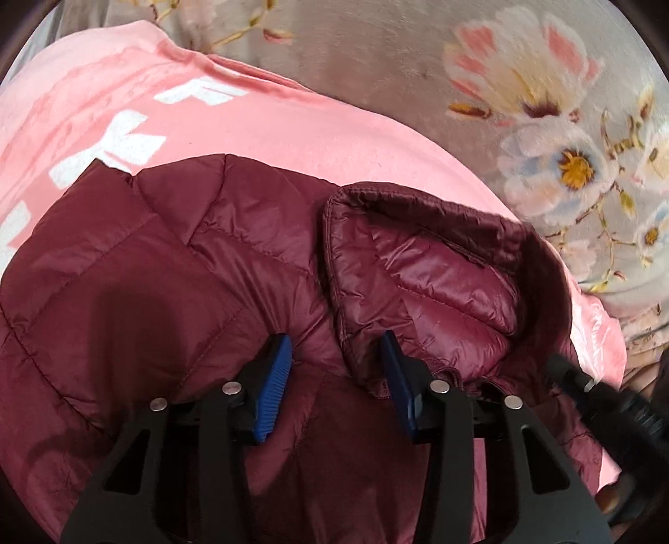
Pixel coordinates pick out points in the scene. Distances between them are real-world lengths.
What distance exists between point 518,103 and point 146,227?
375mm

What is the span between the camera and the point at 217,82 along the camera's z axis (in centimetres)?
23.3

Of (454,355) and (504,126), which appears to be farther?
(504,126)

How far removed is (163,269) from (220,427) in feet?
0.262

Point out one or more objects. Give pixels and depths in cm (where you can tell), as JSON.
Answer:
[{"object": "grey bedspread", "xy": [376, 46]}, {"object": "maroon puffer jacket", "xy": [175, 293], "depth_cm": 9.8}, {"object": "pink blanket", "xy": [259, 121], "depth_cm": 21.2}]

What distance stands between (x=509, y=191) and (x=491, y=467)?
39.8cm

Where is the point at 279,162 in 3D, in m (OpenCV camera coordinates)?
(-0.043, -0.087, 0.189)

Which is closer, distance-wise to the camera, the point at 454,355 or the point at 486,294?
the point at 454,355

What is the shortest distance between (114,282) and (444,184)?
292 mm

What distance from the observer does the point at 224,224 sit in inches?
4.95

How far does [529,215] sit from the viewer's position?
1.103 feet

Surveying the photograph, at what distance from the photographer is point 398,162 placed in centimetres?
23.4

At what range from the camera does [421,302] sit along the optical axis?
0.162 m

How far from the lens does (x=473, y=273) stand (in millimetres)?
181

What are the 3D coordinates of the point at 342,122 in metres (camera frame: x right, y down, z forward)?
(0.009, -0.163, 0.248)

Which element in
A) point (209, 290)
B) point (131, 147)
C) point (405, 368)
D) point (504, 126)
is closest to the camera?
point (405, 368)

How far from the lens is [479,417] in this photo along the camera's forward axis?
6.1 cm

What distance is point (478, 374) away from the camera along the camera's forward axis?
152mm
